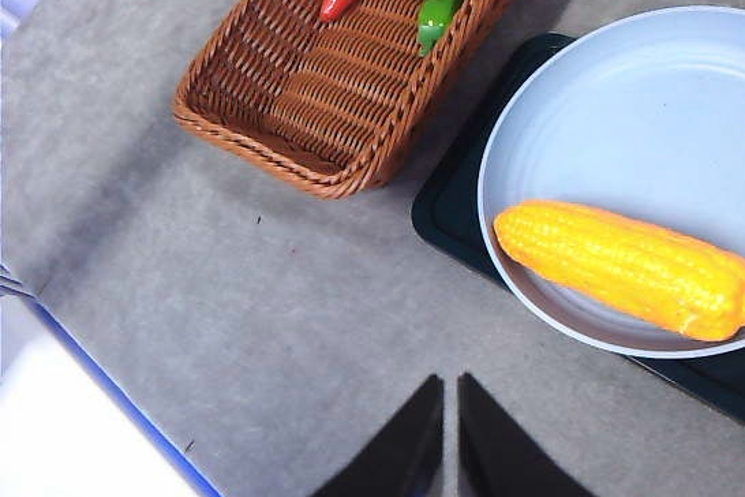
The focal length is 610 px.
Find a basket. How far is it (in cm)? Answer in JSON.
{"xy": [314, 101], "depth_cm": 46.3}
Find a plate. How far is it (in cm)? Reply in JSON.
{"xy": [714, 123], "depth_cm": 34.4}
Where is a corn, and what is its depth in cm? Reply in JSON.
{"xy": [669, 279], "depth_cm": 27.7}
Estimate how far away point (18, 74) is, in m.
0.66
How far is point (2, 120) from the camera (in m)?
0.63
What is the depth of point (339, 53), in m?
0.47
